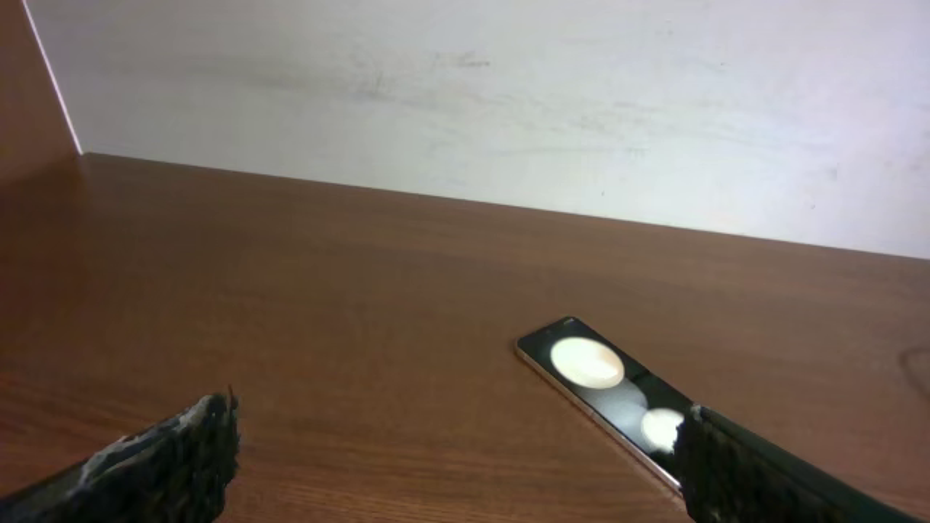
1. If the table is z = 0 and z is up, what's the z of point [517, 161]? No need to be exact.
approximately 6 centimetres
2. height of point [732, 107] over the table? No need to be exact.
approximately 16 centimetres
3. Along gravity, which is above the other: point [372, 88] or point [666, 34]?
point [666, 34]
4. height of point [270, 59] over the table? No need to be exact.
approximately 15 centimetres
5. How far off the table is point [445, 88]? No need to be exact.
approximately 14 centimetres
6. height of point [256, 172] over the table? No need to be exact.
approximately 0 centimetres
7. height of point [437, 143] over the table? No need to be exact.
approximately 7 centimetres
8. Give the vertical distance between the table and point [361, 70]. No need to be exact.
approximately 15 centimetres
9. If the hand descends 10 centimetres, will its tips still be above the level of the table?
yes
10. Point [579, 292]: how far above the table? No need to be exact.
approximately 0 centimetres
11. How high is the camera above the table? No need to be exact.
approximately 25 centimetres
